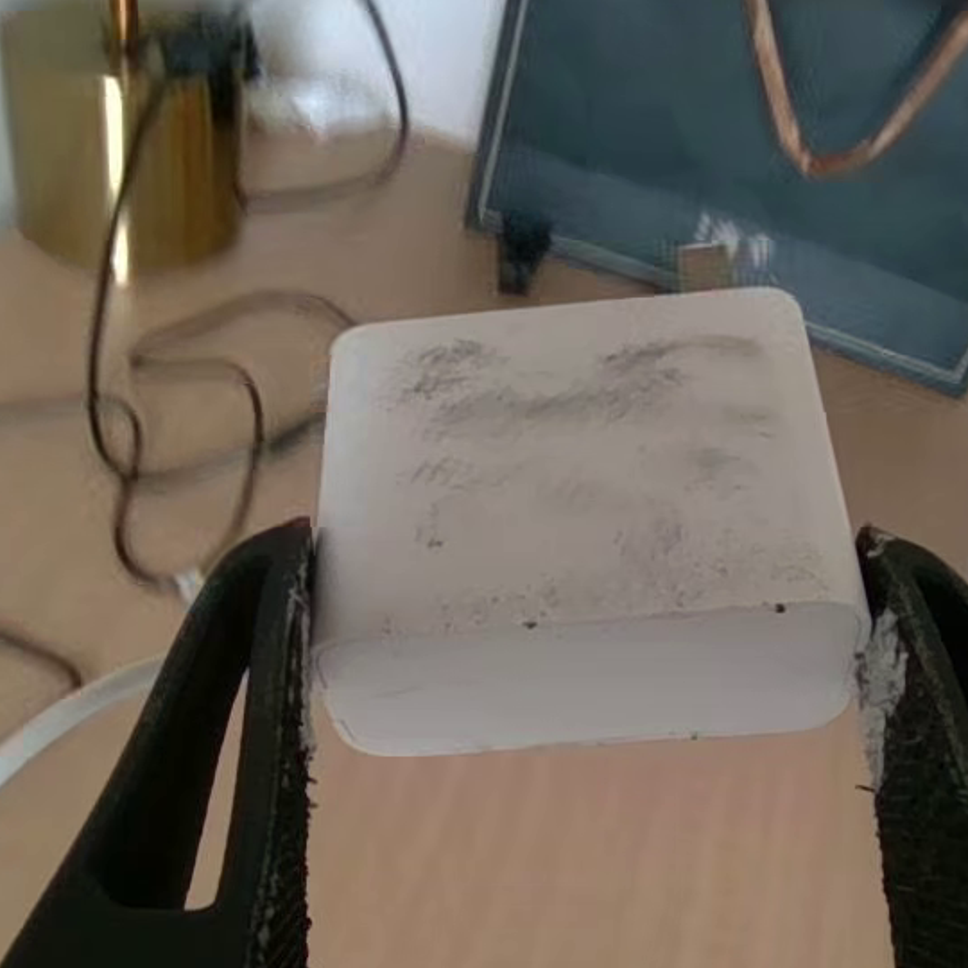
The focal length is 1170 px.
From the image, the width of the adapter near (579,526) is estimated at 5.7 cm.
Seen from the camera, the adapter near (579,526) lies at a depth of 12.5 cm.
